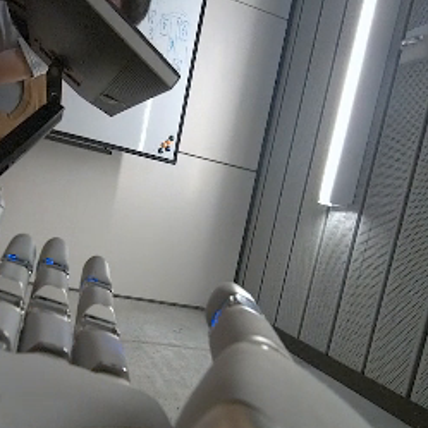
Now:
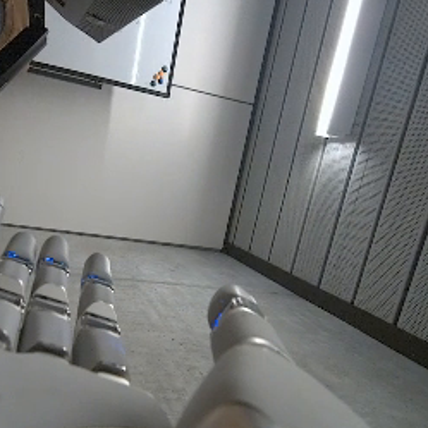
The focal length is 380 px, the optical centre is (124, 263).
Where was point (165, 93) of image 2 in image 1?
[172, 160]
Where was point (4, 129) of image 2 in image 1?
[18, 194]
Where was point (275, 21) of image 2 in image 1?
[276, 97]
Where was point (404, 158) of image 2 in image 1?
[407, 229]
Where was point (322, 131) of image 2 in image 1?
[324, 200]
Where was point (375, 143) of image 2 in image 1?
[377, 213]
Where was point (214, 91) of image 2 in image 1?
[218, 159]
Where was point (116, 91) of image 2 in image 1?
[125, 159]
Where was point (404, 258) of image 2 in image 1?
[414, 329]
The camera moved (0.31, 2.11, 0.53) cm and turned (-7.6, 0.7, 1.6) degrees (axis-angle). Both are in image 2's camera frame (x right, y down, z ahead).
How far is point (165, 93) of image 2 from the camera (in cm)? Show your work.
Match in image 1: (172, 160)
Lens distortion: small, but non-square pixels can throw off triangulation
Depth by eye ≈ 199.4 cm
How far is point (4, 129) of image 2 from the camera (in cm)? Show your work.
Match in image 1: (18, 194)
Lens distortion: small, but non-square pixels can throw off triangulation
Depth by eye ≈ 202.1 cm
